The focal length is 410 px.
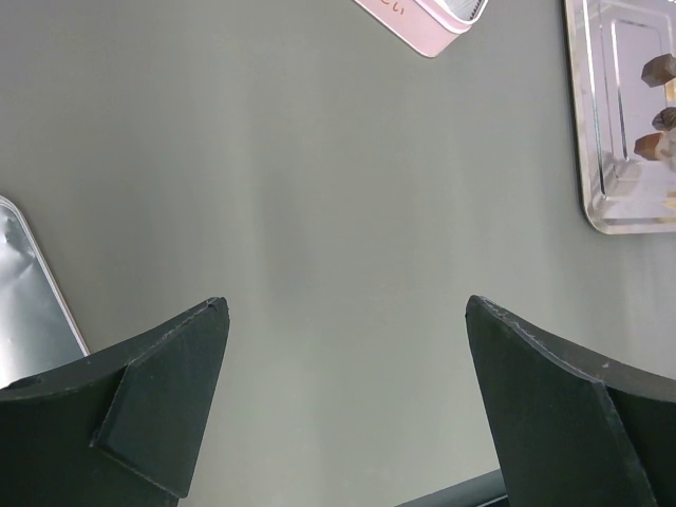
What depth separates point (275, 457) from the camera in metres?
0.32

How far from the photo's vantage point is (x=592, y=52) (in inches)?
18.72

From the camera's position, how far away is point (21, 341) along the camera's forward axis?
0.26 meters

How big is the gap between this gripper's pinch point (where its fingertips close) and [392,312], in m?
0.22

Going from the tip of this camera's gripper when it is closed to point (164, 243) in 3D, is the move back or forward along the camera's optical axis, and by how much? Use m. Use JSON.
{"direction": "forward", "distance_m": 0.147}

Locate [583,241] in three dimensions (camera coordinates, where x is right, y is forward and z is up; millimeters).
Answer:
(265, 452, 14)

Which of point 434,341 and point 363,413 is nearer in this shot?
point 363,413

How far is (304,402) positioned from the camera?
1.076 ft

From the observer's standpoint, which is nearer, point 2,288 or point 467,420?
point 2,288

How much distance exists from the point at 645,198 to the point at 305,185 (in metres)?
0.43

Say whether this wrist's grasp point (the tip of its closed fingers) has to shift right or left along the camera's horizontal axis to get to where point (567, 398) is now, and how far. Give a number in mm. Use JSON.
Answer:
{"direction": "right", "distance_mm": 43}

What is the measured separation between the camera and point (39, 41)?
0.906 feet

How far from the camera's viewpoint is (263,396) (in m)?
0.32

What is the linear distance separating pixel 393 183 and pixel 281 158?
0.335 ft

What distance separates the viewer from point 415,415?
363mm

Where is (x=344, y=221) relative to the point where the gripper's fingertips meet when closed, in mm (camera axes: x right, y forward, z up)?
(0, 201, 47)

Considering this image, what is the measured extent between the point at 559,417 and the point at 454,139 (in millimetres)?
351

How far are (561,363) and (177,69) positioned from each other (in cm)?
32.4

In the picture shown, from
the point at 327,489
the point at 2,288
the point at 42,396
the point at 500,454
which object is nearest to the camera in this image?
the point at 42,396

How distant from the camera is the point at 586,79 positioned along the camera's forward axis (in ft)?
1.54

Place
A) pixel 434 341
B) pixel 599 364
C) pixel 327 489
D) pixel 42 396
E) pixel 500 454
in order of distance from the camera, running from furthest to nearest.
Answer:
pixel 434 341 → pixel 327 489 → pixel 500 454 → pixel 599 364 → pixel 42 396

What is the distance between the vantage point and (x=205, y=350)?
12.6cm

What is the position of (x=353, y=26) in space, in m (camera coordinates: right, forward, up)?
(0.009, 0.365, 0.203)

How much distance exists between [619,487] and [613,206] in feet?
1.62

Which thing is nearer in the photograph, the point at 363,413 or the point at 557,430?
the point at 557,430

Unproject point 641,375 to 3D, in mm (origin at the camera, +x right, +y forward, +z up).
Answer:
(57, 78, -23)

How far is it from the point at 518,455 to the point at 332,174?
276 millimetres
